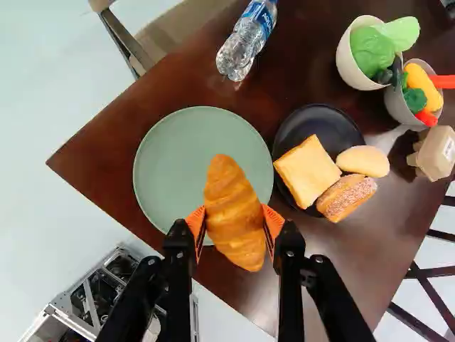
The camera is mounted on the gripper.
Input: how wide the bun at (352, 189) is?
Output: 6.2 cm
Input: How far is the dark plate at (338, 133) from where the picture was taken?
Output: 40.0 cm
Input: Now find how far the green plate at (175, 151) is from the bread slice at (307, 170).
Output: 25.6 cm
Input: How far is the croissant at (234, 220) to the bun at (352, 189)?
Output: 29.1 cm
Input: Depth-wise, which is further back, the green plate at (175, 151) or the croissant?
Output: the green plate
